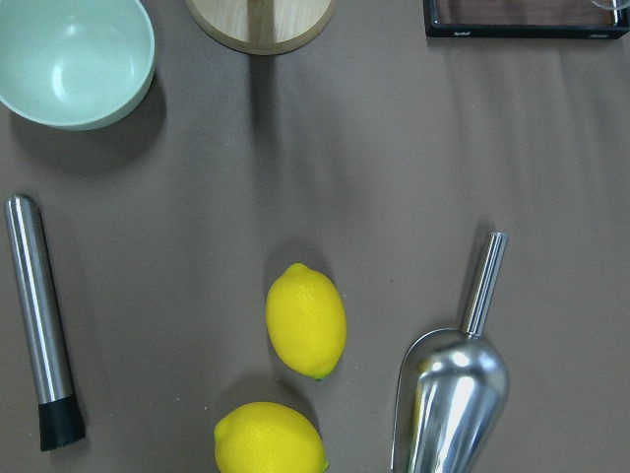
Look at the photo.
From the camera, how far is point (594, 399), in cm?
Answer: approximately 41.9cm
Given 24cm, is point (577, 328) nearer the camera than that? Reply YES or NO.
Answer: NO
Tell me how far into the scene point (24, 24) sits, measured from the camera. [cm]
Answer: approximately 38.0cm
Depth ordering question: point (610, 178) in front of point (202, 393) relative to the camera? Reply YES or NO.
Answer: NO
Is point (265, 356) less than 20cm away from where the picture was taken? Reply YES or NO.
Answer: NO
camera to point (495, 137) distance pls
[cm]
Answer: approximately 44.6cm
